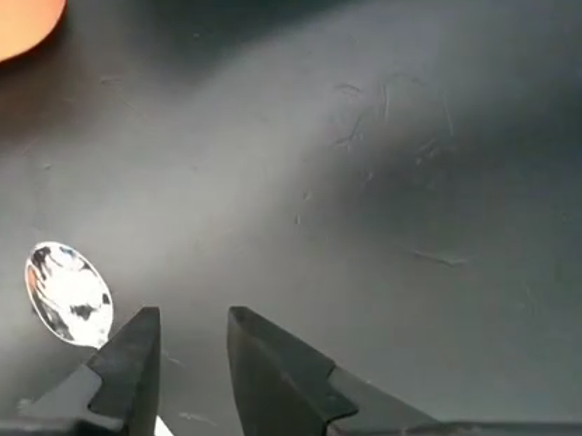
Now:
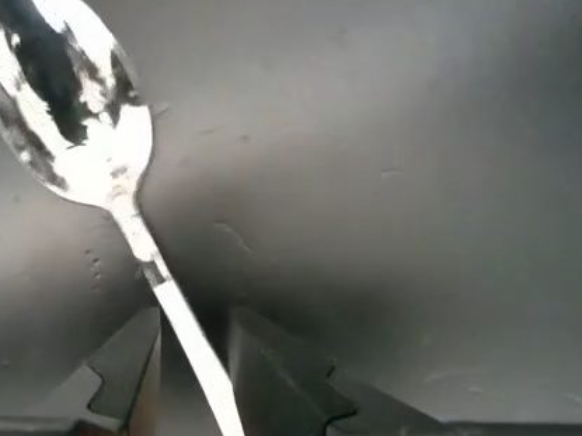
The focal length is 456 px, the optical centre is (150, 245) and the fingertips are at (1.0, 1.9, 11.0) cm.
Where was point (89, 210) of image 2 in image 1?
[84, 348]
